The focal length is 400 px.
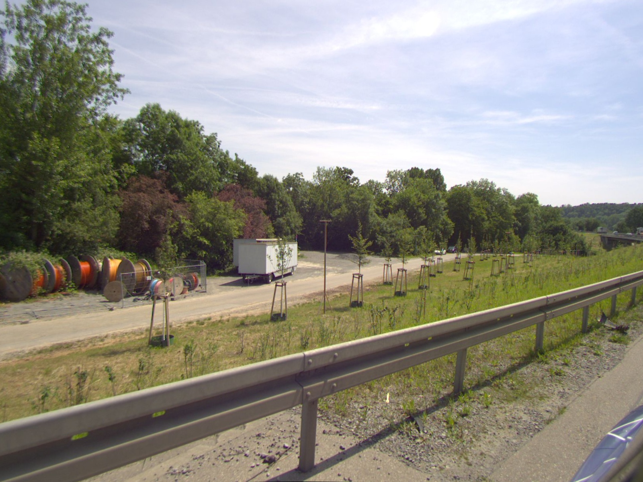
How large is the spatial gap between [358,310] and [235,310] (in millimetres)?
6876

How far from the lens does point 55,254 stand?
27.4 m

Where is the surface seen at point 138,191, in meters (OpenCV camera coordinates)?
(-17.12, -4.43, 36.36)

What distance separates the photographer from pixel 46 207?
2603cm

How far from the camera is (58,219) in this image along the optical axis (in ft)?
96.8

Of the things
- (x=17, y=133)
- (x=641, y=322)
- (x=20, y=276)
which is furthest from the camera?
(x=17, y=133)

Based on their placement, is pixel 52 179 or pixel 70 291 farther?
pixel 52 179

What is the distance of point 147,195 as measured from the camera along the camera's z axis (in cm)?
3537

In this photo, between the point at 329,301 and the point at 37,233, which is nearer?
the point at 329,301

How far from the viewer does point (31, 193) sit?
91.7 feet

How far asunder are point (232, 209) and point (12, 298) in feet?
68.2

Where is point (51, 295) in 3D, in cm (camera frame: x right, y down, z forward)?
(-1705, 332, 2431)

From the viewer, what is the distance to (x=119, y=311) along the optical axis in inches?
823

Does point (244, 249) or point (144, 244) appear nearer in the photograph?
point (244, 249)

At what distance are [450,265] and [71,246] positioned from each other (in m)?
49.6

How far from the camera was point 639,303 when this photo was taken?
924 cm

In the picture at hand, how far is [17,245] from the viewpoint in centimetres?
2557

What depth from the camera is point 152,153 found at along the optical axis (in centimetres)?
4464

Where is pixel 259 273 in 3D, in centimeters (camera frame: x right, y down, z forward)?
(-525, 263, 3305)

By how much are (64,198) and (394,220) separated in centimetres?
5945

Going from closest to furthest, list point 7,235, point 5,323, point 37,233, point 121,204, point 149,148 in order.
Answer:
point 5,323, point 7,235, point 37,233, point 121,204, point 149,148

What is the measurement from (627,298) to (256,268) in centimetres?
2593

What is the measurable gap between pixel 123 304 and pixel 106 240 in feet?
48.5
